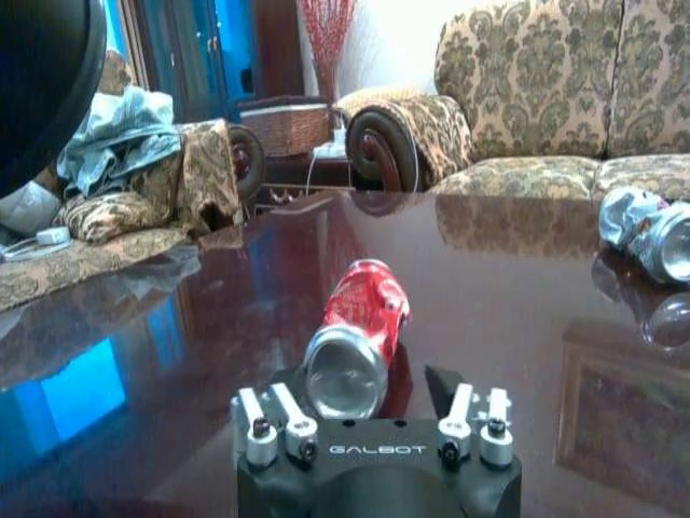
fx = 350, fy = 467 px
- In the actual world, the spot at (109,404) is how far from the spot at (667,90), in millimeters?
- About 1732 mm.
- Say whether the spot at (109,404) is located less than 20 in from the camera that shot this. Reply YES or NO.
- YES.
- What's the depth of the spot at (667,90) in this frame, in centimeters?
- About 124.1 cm.
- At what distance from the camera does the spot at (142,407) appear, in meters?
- About 0.275 m.
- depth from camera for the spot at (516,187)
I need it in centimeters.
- About 106.5 cm.
